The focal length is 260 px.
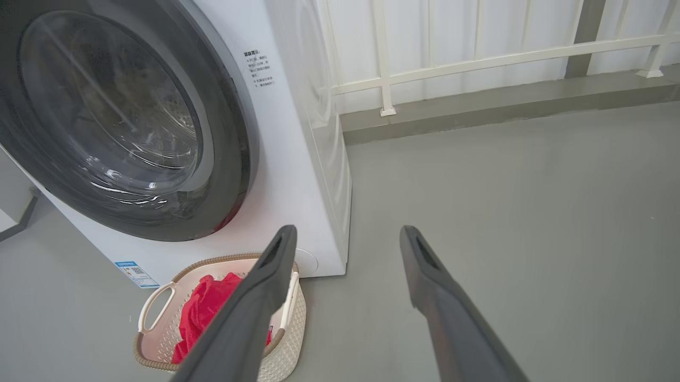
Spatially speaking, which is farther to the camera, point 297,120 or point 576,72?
point 576,72

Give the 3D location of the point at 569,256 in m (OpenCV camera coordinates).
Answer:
(0.487, 0.142, 0.530)

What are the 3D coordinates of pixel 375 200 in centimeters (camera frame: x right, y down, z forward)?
(12.1, 3.8, 84.1)

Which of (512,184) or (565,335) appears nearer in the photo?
(565,335)

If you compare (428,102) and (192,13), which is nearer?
(192,13)

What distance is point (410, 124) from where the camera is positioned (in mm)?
1132

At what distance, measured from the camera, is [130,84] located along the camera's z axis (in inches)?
15.83

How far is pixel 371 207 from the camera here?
2.681 feet

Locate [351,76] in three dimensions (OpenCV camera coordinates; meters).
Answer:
(0.064, -0.534, 1.226)

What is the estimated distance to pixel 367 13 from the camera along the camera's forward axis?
1082 mm

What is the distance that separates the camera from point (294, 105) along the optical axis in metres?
0.398

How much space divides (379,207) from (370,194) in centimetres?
7.3

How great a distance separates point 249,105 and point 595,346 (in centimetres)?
66.2

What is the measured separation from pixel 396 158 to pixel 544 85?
2.575 ft

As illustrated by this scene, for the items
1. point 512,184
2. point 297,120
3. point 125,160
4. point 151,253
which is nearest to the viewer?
point 297,120

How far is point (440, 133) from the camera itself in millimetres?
1115

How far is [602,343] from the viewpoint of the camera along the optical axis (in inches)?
15.36

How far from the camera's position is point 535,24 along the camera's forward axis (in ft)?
3.471

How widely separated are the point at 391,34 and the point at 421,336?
1.153m

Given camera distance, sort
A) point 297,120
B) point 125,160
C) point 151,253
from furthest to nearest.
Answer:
1. point 151,253
2. point 125,160
3. point 297,120

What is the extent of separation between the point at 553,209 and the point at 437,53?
842 millimetres

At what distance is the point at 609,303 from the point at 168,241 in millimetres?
884

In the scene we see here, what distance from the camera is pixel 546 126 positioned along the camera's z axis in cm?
96.8
